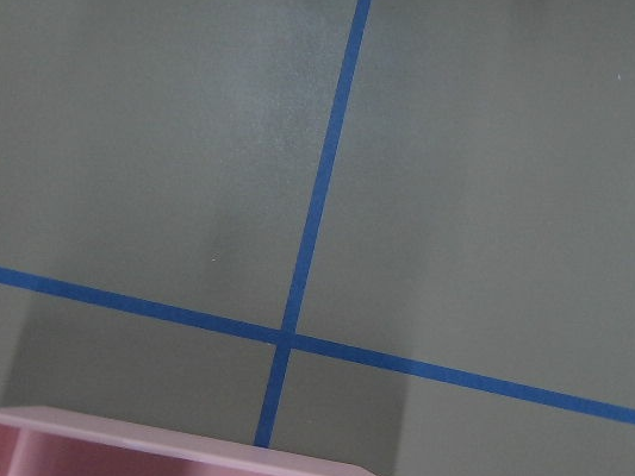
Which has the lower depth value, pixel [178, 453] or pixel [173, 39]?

Pixel [178, 453]

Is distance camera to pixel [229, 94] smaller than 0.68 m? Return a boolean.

True

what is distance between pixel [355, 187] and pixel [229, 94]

About 0.114 m

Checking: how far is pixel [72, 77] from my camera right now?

About 0.391 m

